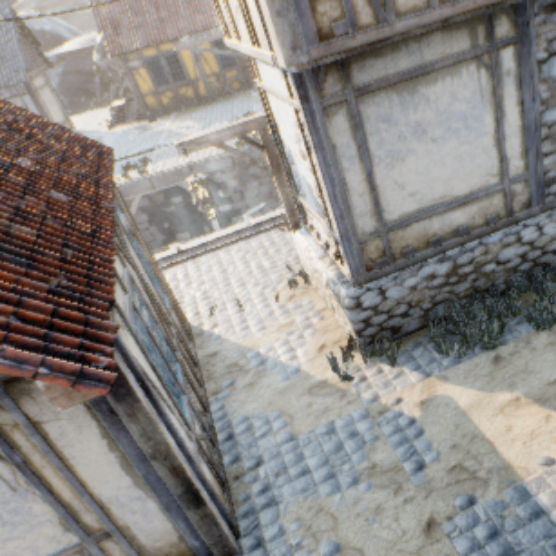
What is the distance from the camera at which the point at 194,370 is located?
9324 millimetres

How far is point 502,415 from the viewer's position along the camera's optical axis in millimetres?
6525

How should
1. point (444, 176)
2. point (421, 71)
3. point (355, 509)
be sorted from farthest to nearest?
point (444, 176), point (421, 71), point (355, 509)

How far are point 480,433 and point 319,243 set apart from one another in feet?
15.1

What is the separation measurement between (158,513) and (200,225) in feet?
56.5

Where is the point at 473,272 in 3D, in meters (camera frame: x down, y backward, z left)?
(-0.08, -8.51, -2.97)

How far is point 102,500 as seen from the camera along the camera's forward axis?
5526mm

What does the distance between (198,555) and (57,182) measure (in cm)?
468

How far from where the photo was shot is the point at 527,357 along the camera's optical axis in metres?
7.29

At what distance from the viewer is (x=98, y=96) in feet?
139

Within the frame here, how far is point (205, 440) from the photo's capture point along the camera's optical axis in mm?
7192

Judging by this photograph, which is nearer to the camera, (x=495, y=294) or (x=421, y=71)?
(x=421, y=71)

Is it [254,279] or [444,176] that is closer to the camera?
[444,176]

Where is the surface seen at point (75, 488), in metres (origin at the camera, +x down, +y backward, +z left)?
(1.90, -5.37, 1.76)

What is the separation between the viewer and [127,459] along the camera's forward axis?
5421mm

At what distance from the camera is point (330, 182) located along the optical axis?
25.6 ft

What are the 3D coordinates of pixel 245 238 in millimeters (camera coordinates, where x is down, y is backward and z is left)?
(-826, -14220, 637)

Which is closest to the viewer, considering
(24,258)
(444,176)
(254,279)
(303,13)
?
(24,258)

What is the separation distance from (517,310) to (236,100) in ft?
80.1

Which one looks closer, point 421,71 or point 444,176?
point 421,71

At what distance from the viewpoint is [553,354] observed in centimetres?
717

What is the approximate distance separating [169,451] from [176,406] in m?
0.98

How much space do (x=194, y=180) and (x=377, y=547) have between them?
6.67m
